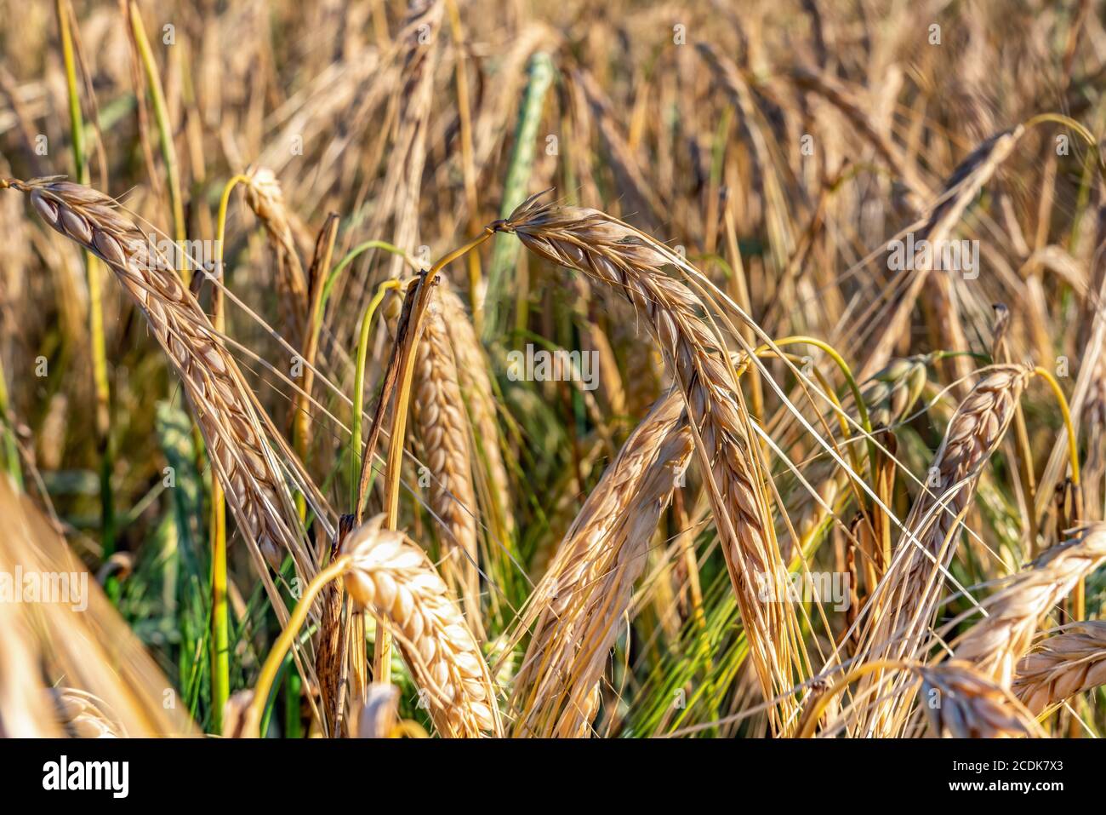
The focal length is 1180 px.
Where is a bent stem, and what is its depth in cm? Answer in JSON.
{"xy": [402, 425], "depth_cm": 21.1}
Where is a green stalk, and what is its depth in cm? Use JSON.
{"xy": [218, 512], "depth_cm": 24.5}
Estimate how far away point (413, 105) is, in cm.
33.0
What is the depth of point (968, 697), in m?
0.174
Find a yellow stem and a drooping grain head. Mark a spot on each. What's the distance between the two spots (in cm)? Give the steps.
Yellow stem: pixel (287, 644), depth ≈ 16.8 cm
Drooping grain head: pixel (423, 628), depth ≈ 19.6 cm
Difference in the image plane ≈ 1.7 cm
Depth difference = 19.6 - 16.8 = 2.8 cm
Total distance = √(difference in the image plane² + depth difference²) = √(1.7² + 2.8²) = 3.3 cm
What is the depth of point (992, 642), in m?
0.188
